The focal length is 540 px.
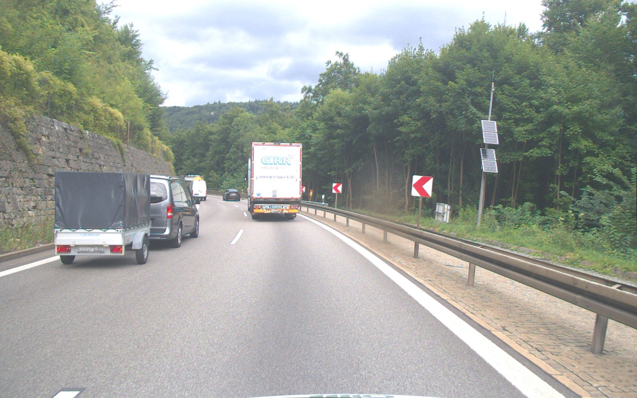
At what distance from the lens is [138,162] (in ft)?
102

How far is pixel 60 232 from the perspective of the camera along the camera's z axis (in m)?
9.37

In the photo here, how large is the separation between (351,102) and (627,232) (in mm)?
34007

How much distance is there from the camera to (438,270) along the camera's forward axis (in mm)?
11437

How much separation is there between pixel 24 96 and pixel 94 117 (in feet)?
21.9

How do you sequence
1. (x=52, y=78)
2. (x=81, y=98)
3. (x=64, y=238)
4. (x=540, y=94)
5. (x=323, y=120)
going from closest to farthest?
(x=64, y=238) → (x=52, y=78) → (x=81, y=98) → (x=540, y=94) → (x=323, y=120)

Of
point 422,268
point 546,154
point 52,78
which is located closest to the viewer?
point 422,268

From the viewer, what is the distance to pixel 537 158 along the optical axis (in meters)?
38.5

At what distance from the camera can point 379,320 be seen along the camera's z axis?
657 centimetres

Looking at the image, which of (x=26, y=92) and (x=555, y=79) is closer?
(x=26, y=92)

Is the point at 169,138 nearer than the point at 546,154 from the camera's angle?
No

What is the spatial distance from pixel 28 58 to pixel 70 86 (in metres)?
2.04

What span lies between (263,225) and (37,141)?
35.8 feet

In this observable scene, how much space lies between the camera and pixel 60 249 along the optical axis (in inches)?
368

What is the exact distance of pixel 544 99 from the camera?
33112 millimetres

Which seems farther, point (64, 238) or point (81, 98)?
point (81, 98)

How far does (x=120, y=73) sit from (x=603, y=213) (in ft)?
115

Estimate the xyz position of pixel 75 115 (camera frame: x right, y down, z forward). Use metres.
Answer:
(-10.00, -3.08, 21.61)

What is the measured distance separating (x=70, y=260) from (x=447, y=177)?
39.2 m

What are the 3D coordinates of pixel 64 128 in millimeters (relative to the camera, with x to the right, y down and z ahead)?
(-9468, -2353, 19554)

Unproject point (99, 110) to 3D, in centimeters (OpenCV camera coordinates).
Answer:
(-1036, -375, 2476)

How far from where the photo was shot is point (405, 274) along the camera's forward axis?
410 inches

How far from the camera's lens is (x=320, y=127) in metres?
67.3
